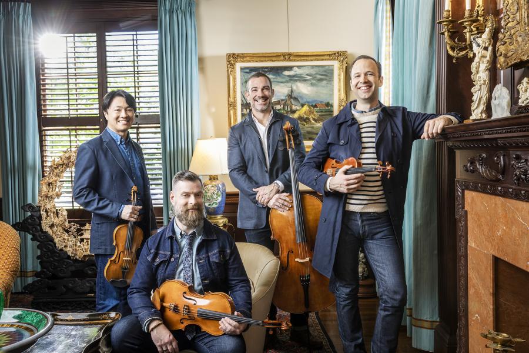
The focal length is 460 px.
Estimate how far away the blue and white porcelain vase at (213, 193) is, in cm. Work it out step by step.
Edge pixels: (214, 175), (214, 216)
True span ~ 33.0 cm
Span in pixels = 216 - 175 = 41 px
Distance = focal length * true span / span in pixels = 460 * 33.0 / 41 = 370.2 cm
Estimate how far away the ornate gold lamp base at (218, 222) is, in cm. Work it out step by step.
Edge pixels: (207, 216), (226, 226)
True span ~ 17.7 cm
Span in pixels = sqrt((226 - 207)**2 + (226 - 216)**2) = 21 px
Distance = focal length * true span / span in pixels = 460 * 17.7 / 21 = 387.7 cm
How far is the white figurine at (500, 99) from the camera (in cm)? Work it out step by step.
Edge pixels: (499, 83), (501, 117)
True span ~ 12.5 cm
Span in pixels = sqrt((501 - 499)**2 + (117 - 83)**2) = 34 px
Distance = focal length * true span / span in pixels = 460 * 12.5 / 34 = 169.1 cm
